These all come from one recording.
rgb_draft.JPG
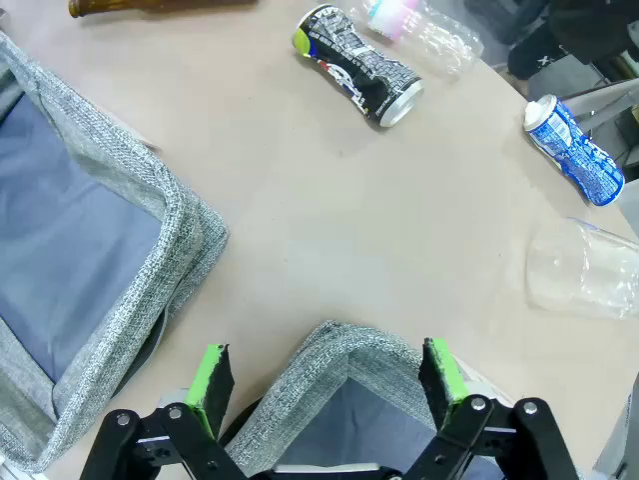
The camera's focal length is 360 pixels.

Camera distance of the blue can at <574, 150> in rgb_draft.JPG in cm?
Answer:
It's about 28.6 cm away.
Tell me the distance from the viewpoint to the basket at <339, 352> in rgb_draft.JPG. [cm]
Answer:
It's roughly 17.6 cm from the lens.
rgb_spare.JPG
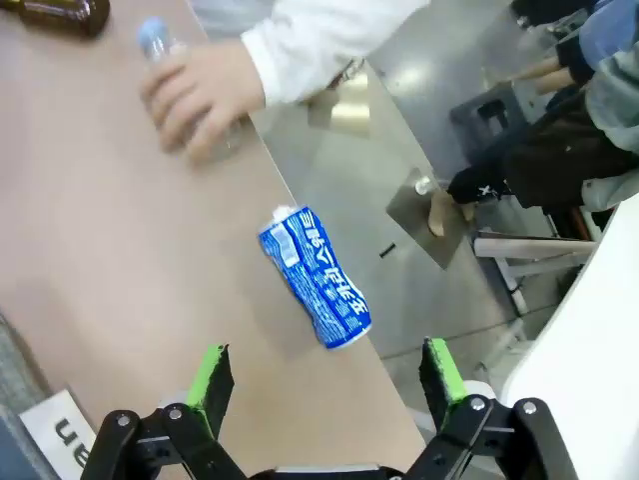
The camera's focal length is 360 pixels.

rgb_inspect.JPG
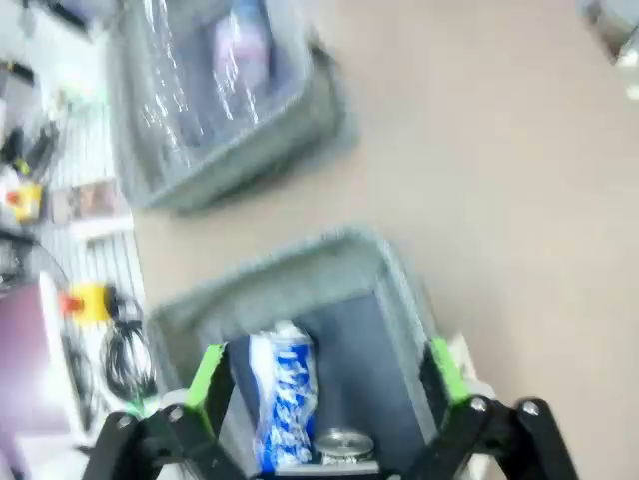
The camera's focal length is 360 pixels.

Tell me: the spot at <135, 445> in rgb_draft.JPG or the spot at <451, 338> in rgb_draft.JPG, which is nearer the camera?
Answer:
The spot at <135, 445> in rgb_draft.JPG sits closer.
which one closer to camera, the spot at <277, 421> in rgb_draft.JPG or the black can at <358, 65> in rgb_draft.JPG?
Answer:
Closer: the spot at <277, 421> in rgb_draft.JPG
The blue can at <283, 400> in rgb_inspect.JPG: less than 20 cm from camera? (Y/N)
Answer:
N.
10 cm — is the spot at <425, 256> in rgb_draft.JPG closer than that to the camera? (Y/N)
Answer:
N.
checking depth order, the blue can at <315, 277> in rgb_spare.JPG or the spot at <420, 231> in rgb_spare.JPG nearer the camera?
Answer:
The blue can at <315, 277> in rgb_spare.JPG is closer to the camera.
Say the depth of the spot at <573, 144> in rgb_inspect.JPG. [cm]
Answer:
Depth: 27.3 cm.
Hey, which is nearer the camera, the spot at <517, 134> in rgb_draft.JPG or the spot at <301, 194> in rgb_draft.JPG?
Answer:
That would be the spot at <301, 194> in rgb_draft.JPG.
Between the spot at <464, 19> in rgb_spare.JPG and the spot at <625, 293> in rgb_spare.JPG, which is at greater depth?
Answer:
The spot at <464, 19> in rgb_spare.JPG sits farther back.
